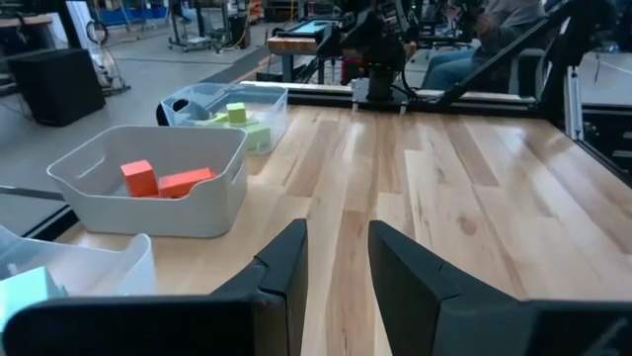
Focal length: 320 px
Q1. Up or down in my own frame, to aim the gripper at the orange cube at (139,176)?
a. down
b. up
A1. a

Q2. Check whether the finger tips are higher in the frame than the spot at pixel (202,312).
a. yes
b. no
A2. a

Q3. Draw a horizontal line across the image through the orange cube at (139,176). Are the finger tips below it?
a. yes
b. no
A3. a

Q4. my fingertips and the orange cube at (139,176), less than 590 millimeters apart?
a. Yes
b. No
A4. a

